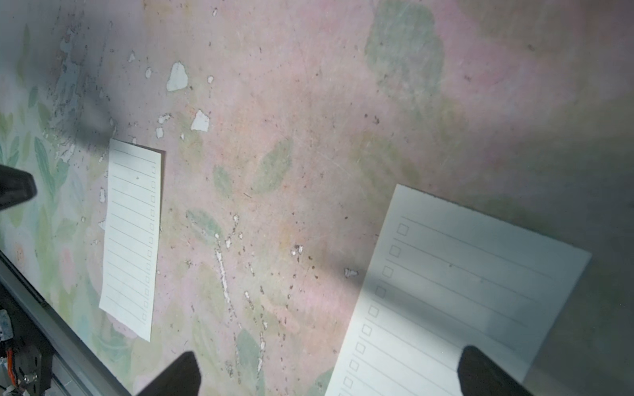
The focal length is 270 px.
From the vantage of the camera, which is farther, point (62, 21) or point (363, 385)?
point (62, 21)

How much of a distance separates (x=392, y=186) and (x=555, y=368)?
0.088 meters

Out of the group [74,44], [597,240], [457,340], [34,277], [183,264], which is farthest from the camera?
[34,277]

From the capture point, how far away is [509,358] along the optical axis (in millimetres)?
102

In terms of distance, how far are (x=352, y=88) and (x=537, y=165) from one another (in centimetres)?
8.1

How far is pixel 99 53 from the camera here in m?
0.227

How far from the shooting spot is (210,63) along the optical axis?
0.559 feet

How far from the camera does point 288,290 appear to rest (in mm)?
150

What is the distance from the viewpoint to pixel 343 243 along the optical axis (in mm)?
133

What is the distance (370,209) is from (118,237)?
0.218 m

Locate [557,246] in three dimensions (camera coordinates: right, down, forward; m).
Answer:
(0.087, 0.016, 0.095)

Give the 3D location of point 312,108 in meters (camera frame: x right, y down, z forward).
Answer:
(-0.002, -0.043, 0.139)

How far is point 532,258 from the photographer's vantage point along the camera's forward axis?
0.098 m

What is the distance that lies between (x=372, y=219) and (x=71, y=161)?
29.2cm

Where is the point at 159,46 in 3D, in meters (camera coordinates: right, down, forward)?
(-0.109, -0.098, 0.192)

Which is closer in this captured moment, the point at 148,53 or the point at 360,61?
the point at 360,61

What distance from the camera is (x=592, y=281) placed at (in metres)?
0.090

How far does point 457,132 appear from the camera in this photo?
10.9 centimetres

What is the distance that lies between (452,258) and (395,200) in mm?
32

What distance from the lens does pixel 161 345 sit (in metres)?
0.206

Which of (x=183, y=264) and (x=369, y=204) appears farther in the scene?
(x=183, y=264)

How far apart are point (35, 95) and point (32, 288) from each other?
210 millimetres

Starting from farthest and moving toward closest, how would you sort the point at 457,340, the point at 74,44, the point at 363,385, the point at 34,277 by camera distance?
the point at 34,277
the point at 74,44
the point at 363,385
the point at 457,340
